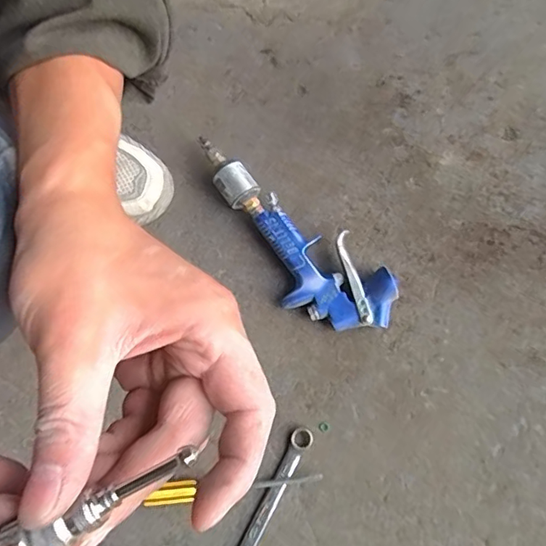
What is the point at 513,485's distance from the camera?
1.623 feet

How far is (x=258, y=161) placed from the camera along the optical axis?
0.588 m

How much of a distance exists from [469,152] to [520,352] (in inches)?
9.40

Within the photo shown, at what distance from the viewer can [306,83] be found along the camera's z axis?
24.13 inches

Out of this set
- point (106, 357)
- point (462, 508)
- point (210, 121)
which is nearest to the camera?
point (106, 357)

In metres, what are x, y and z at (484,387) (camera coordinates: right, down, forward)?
(0.220, 0.119, 0.520)

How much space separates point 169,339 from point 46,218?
2.54 inches

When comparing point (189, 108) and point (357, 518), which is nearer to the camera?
point (357, 518)

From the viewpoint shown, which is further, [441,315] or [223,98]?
[223,98]

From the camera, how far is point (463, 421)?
0.513 m

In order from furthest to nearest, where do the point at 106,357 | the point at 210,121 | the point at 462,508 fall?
the point at 210,121 > the point at 462,508 > the point at 106,357

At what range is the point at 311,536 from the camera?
19.29 inches

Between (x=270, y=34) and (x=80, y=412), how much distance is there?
1.900 ft

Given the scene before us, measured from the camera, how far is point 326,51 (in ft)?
2.035

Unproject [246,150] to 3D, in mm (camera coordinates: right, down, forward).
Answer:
(-30, -146, 592)

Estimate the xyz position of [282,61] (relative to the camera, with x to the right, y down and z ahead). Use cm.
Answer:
(1.2, -26.6, 61.9)

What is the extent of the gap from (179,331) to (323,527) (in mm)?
384

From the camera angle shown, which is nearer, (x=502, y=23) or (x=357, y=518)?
(x=357, y=518)

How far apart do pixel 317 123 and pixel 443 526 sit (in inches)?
17.74

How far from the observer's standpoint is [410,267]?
1.814 feet

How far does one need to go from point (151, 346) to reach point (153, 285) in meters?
0.022

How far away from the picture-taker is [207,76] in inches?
24.37

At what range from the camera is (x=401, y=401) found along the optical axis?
51.8cm
